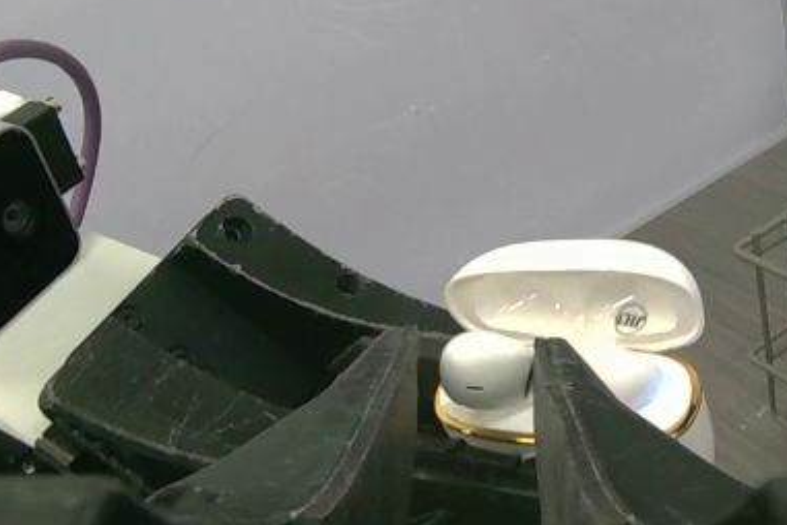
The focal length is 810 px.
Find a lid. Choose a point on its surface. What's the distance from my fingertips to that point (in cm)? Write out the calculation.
Where the fingertips would meet: pixel (471, 361), depth: about 14.9 cm
Lid: pixel (622, 294), depth: about 14.8 cm
Ahead = object depth - fingertip depth = 14.8 - 14.9 = -0.1 cm
Right of the fingertips: about 2.8 cm
Down from the fingertips: about -1.2 cm
Total distance = sqrt(ahead^2 + right^2 + down^2) = sqrt((-0.1)^2 + 2.8^2 + (-1.2)^2) = 3.0 cm
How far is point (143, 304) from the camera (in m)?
0.189
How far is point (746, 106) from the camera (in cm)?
85.3
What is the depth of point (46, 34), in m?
0.521
